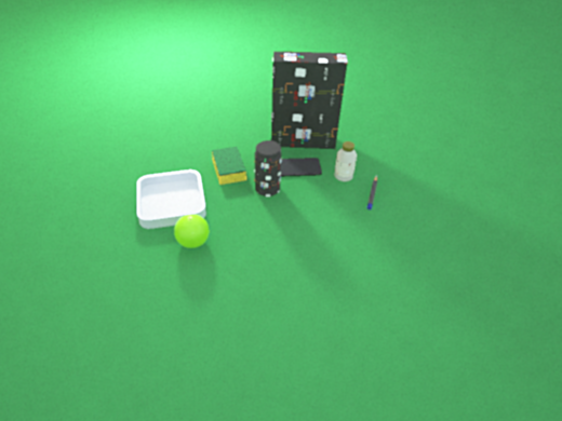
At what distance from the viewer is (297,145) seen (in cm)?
132.7

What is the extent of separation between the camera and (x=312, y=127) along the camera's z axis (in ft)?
4.211

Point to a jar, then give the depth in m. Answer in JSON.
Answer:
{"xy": [268, 167], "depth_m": 1.102}

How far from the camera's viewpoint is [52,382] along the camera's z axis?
2.636 feet

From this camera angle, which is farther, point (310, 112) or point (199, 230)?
point (310, 112)

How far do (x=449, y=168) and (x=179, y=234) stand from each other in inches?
30.42

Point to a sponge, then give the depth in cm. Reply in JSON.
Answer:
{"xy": [228, 165], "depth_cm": 120.7}

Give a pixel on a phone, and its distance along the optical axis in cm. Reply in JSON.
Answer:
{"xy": [300, 166], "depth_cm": 125.8}

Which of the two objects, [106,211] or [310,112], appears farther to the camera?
[310,112]

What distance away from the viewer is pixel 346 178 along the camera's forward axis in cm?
122.5

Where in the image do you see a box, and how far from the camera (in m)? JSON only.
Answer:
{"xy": [307, 98], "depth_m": 1.218}

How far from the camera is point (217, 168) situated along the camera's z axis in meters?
1.195

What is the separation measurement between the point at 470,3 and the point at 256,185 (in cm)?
175.8

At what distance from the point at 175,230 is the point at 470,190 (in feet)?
2.551

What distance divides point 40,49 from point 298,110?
121.1 cm

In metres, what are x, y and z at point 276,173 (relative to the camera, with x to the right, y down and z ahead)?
(-0.013, -0.094, 1.123)

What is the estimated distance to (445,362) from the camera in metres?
0.866

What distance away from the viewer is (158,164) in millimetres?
1258

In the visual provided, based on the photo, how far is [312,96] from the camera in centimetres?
121.3

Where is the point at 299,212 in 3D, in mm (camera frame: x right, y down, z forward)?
(47, 3, 1140)
